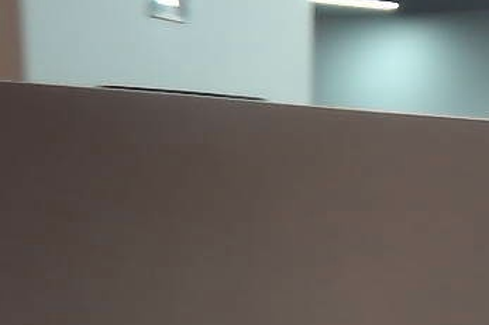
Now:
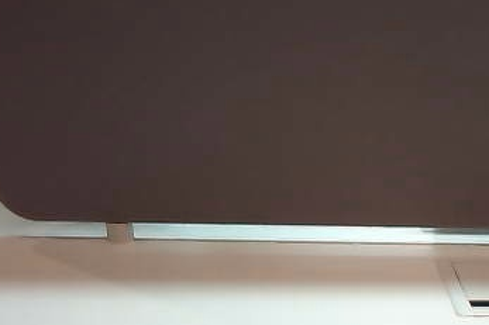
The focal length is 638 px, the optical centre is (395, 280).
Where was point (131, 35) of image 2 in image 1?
[131, 266]
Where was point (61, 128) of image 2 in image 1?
out of view
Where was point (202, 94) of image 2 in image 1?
[191, 315]
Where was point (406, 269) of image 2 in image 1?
out of view
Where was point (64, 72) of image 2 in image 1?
[64, 297]
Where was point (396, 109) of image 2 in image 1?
[370, 324]
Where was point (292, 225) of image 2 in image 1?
out of view
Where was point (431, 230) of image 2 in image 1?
out of view
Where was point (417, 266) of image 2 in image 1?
out of view
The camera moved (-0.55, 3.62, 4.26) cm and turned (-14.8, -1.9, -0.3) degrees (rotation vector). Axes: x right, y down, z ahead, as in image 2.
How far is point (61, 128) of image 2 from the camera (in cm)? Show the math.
Same point in image 1: out of view, so can't triangulate
Depth ≈ 56.0 cm
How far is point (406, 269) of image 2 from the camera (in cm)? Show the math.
Same point in image 1: out of view, so can't triangulate
Depth ≈ 60.2 cm
